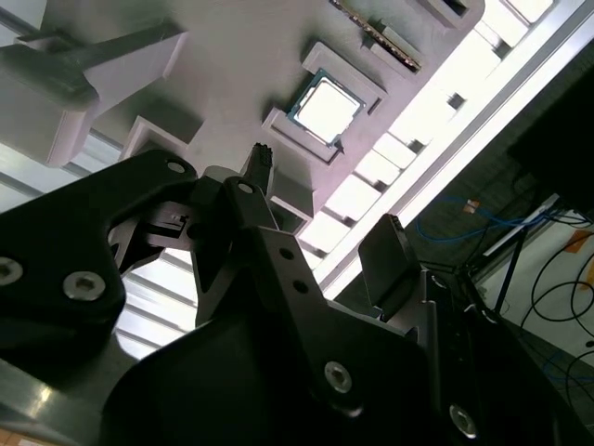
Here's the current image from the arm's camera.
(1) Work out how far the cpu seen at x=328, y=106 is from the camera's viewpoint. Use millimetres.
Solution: 233 millimetres.
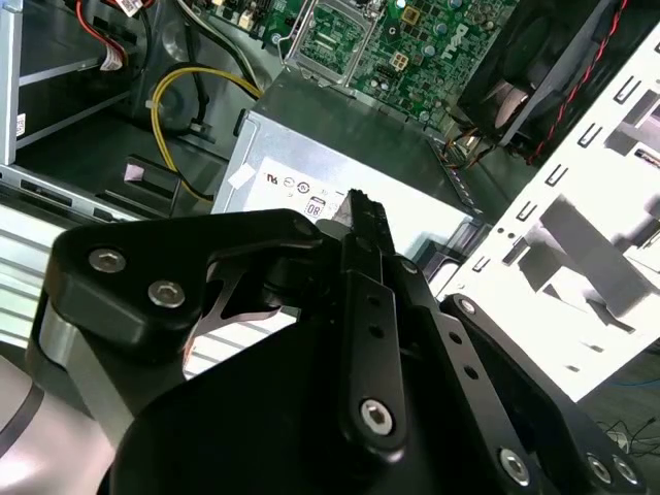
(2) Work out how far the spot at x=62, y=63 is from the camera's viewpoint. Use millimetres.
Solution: 236 millimetres.
